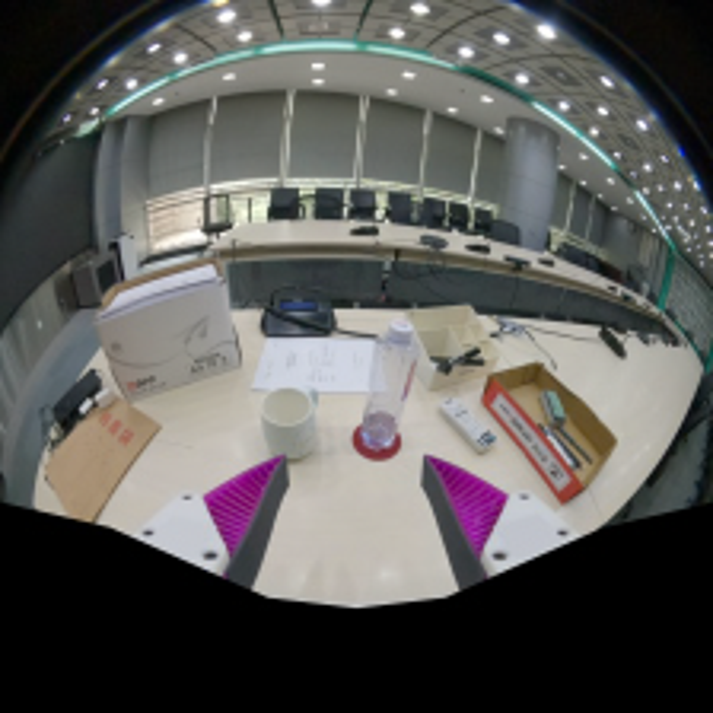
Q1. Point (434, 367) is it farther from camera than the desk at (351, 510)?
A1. yes

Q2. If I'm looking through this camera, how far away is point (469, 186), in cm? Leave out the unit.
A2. 490.8

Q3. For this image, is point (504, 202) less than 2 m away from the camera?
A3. no

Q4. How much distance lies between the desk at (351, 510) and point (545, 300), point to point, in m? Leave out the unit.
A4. 3.373

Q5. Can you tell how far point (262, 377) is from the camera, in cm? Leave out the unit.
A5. 60.3

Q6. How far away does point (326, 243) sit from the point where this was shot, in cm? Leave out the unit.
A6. 170.2

